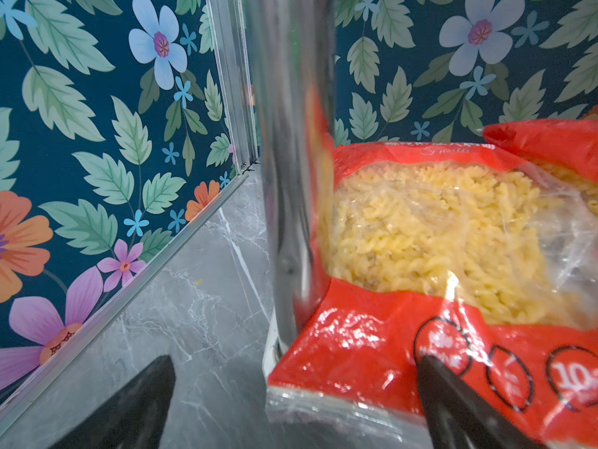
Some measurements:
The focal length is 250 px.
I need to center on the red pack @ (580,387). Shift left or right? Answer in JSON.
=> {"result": "right"}
